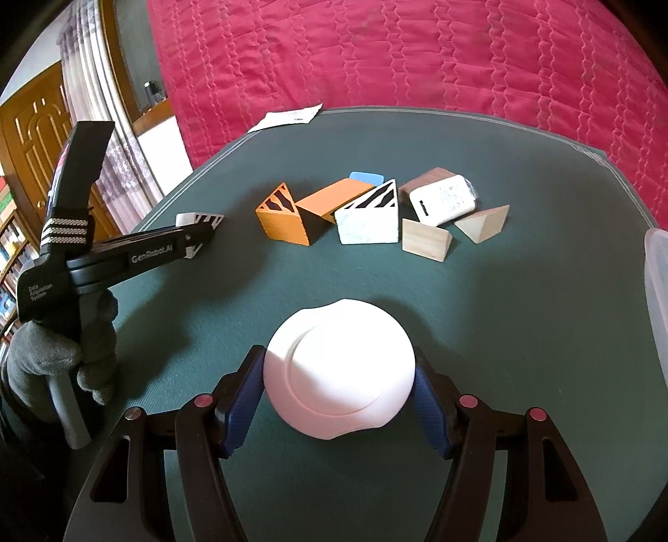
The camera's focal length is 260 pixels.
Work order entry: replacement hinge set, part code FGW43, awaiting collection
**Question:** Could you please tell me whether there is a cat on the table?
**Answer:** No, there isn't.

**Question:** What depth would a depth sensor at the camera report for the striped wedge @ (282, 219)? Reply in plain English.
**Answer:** The camera sees the striped wedge @ (282, 219) at a depth of 7.1 in.

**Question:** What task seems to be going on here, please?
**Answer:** Handling a round white object with a gripper

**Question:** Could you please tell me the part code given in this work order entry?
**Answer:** FGW43

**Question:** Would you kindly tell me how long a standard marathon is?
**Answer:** A standard marathon is about 42.2 kilometres long.

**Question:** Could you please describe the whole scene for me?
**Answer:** A dark green, rounded tabletop holds a cluster of small orange, white, blue and plain wooden blocks, with a round white object closer to the camera. The dark jaws of a gripper reach in from the bottom, and a gloved hand holds another black gripping device at the left. Behind the table are a quilted pink cover, a curtain and a carved wooden door.

